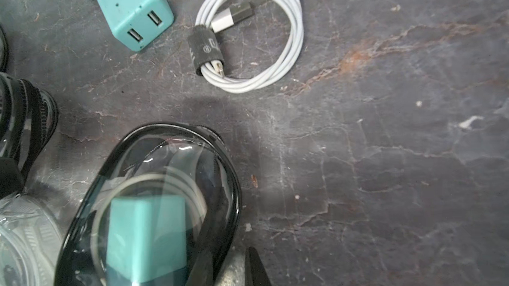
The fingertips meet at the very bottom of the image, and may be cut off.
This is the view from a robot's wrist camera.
> Determine if the end effector, advanced 2.8 in along its pointing direction, would still be short of the teal adapter at [133, 3].
1. No 2. Yes
2
> Which way should I jog the tool to line it up with the teal adapter at [133, 3], left or right?
1. right 2. left
2
